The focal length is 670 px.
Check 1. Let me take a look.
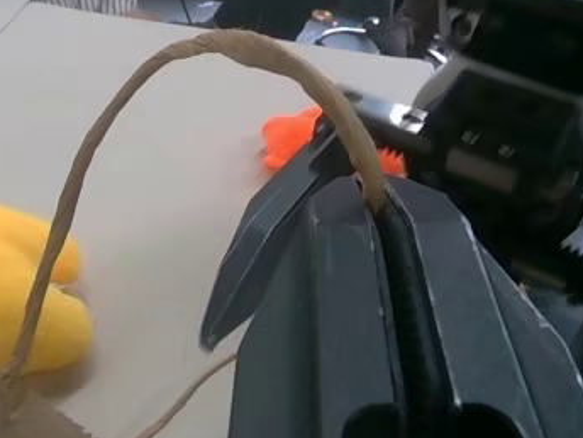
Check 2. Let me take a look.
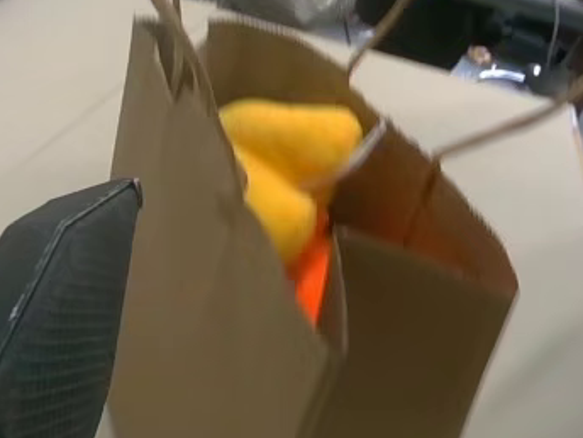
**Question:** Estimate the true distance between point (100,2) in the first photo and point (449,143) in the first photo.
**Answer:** Roughly 100.1 centimetres in a straight line.

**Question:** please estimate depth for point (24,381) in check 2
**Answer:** About 6.3 centimetres from the camera.

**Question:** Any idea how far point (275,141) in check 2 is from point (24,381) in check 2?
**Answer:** I get 21.5 centimetres.

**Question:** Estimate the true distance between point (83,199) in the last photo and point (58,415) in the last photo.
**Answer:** Roughly 2.9 centimetres.

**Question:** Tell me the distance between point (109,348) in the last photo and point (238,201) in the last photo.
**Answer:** Straight line: 9.0 centimetres.

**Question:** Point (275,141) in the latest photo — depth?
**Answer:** 27.2 centimetres, roughly.

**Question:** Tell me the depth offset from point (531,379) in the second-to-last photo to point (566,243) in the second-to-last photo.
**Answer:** Around 12.8 centimetres deeper.

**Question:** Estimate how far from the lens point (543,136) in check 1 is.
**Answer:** About 17.2 centimetres from the camera.

